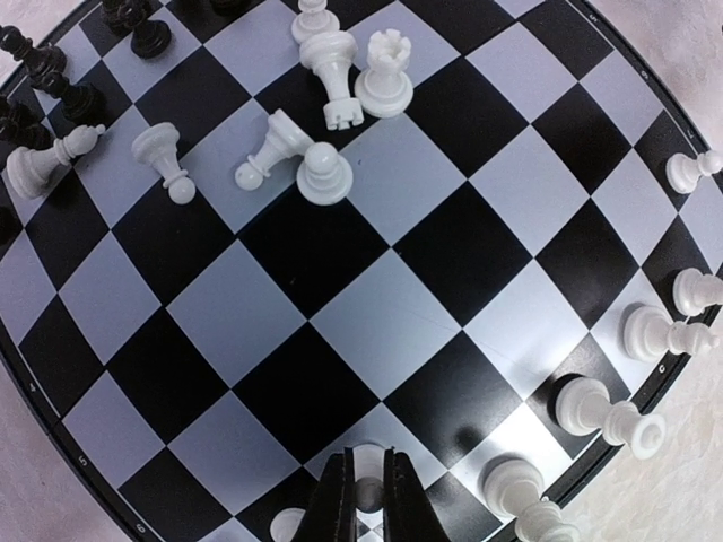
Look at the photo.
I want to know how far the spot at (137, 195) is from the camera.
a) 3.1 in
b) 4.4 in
b)
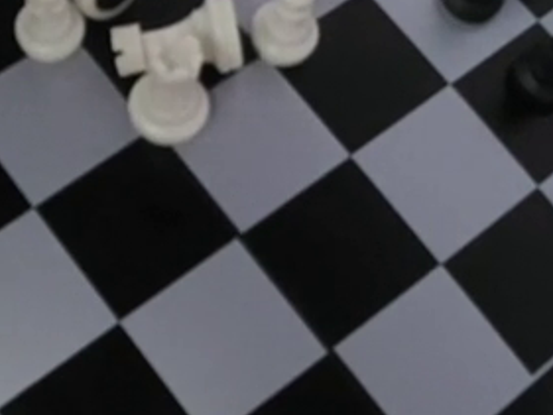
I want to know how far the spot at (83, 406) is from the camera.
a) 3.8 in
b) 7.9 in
b)
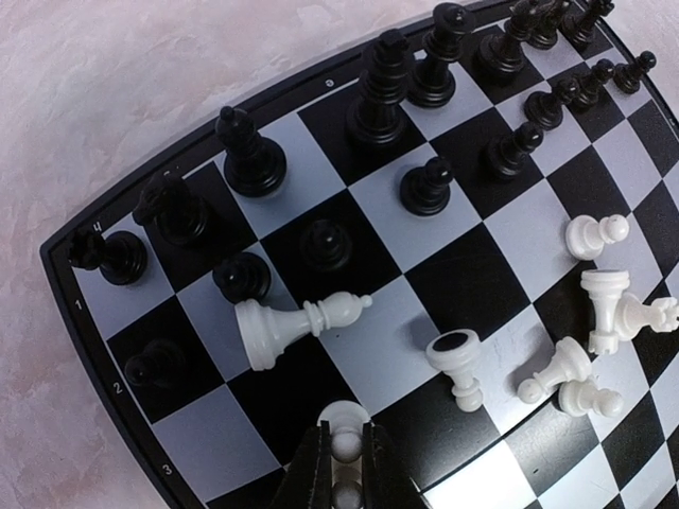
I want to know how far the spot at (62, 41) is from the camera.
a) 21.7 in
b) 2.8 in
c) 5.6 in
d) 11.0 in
c)
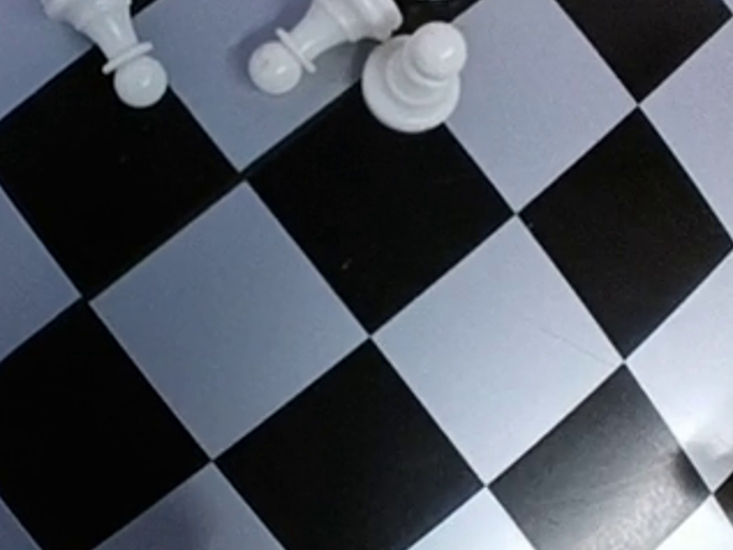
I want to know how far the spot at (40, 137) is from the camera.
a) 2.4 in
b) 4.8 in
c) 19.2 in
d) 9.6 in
b)
